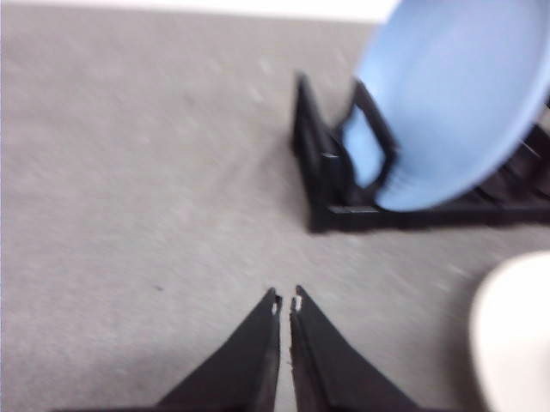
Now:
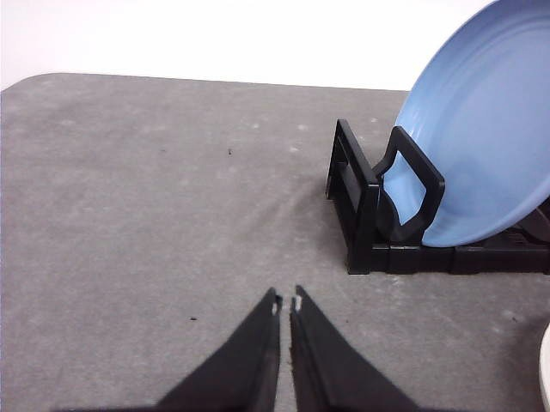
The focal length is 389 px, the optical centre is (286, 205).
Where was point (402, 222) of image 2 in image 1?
[361, 186]
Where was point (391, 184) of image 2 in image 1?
[351, 142]
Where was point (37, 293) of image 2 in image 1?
[0, 268]
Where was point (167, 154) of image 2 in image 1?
[122, 104]
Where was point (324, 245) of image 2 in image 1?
[287, 206]
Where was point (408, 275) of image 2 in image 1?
[366, 236]
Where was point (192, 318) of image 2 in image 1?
[159, 288]
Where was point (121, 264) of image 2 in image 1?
[83, 234]
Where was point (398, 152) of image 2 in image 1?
[359, 109]
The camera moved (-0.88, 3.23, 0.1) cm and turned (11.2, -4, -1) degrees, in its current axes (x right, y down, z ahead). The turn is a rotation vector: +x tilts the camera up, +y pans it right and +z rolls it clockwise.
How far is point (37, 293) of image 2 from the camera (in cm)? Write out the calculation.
In image 1: (0, 268)
Lens distortion: small
With the camera's turn undone = (0, 268) rotated by (-11.2, 4, 1) degrees = (25, 340)
Parallax in y = 340 - 293 = 47 px
Pixels from centre = 340 - 205 = 135 px
Depth = (focal length * move down - pixels from centre * move ahead) / parallax = (389 * 3.23 - 135 * 0.1) / 47 = (1256.47 - 13.5) / 47 = 1242.97 / 47 = 26.4 cm
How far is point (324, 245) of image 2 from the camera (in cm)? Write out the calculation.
In image 1: (287, 206)
Lens distortion: small
With the camera's turn undone = (287, 206) rotated by (-11.2, 4, 1) degrees = (314, 283)
Parallax in y = 283 - 245 = 38 px
Pixels from centre = 283 - 205 = 78 px
Depth = (focal length * move down - pixels from centre * move ahead) / parallax = (389 * 3.23 - 78 * 0.1) / 38 = (1256.47 - 7.8) / 38 = 1248.67 / 38 = 32.9 cm
